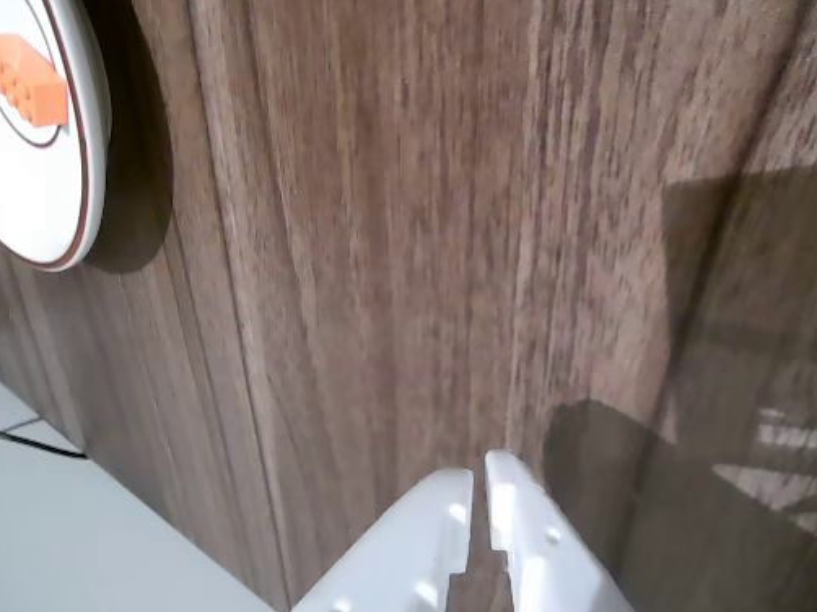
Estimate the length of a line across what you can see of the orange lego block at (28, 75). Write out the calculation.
Real span ≈ 2.2 cm
Edge pixels: (6, 97), (47, 59)
Span in pixels = √((47 - 6)² + (97 - 59)²) = 56 px
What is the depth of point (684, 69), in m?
0.098
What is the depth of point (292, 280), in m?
0.187
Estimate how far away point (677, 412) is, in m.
0.121
